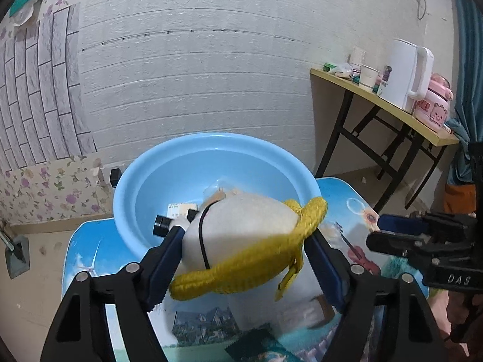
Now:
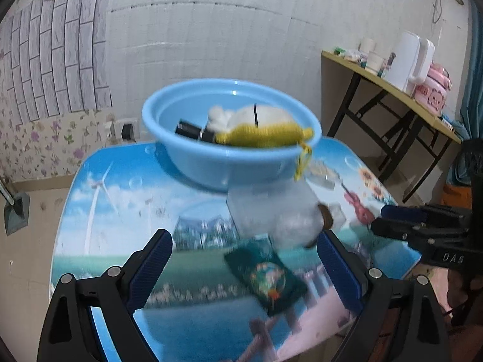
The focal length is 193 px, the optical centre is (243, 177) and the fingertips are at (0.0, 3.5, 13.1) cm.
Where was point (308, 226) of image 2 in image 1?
[308, 314]
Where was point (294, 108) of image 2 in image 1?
[287, 163]
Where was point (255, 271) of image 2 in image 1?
[257, 360]
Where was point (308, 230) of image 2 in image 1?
[308, 317]
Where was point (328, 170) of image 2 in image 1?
[329, 227]
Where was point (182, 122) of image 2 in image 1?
[159, 217]
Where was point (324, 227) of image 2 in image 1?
[324, 318]
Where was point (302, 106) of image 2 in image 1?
[295, 160]
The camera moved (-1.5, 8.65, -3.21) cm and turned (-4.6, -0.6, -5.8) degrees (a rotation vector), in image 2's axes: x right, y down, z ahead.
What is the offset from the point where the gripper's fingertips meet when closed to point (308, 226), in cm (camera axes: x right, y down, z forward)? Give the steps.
In image 1: (308, 314)
Lens distortion: too large to triangulate
Depth ≈ 18.4 cm
Right of the camera ≈ 6.6 cm
Down from the camera ≈ 5.0 cm
From the fingertips = (right, down, depth) - fingertips = (6.6, 5.0, 18.4) - (0.0, 3.5, 13.1) = (6.6, 1.5, 5.3) cm
Would closing now pinch that exact spot? no
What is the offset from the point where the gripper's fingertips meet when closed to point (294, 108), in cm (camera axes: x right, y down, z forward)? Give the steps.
In image 1: (287, 163)
Lens distortion: too large to triangulate
Depth ≈ 31.2 cm
Right of the camera ≈ 8.9 cm
Down from the camera ≈ -11.9 cm
From the fingertips = (right, down, depth) - fingertips = (8.9, -11.9, 31.2) - (0.0, 3.5, 13.1) = (8.9, -15.4, 18.1) cm
Would closing now pinch that exact spot? no
